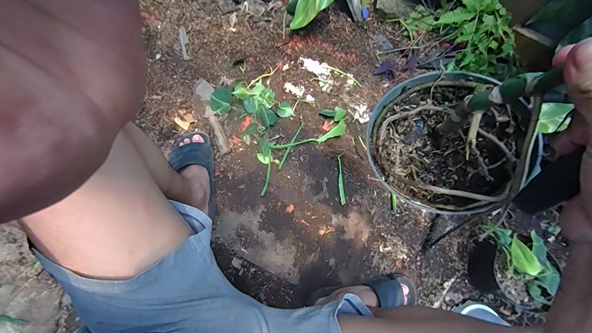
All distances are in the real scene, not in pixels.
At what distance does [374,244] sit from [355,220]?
8.2 centimetres

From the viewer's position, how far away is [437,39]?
82.6cm

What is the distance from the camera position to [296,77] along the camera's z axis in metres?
0.814

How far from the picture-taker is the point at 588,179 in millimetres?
141

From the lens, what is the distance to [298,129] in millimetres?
776

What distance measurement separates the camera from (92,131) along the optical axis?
0.260 ft

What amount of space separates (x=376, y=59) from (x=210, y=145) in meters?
0.606

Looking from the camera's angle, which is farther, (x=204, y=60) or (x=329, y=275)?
(x=204, y=60)

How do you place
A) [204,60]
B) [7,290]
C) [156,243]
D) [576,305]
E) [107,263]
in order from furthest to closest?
1. [204,60]
2. [7,290]
3. [156,243]
4. [107,263]
5. [576,305]

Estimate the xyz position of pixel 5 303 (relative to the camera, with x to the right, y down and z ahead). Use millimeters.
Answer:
(-691, 326, 595)

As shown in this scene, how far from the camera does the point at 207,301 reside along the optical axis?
39.5 centimetres

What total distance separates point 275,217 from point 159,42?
70.0 cm

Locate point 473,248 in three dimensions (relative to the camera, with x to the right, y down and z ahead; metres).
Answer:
(0.514, 0.238, 0.724)

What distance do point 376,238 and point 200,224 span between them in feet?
1.595

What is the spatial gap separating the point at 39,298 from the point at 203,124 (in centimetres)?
59.2

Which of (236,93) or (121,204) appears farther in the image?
(236,93)

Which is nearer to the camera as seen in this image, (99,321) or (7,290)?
(99,321)

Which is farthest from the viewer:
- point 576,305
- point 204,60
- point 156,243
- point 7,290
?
point 204,60

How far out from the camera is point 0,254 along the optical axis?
0.611m

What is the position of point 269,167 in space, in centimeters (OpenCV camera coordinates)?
(-7.8, 0.2, 74.3)

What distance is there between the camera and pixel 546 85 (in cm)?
17.2

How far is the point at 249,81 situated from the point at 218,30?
218 mm

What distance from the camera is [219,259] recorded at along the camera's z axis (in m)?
0.665
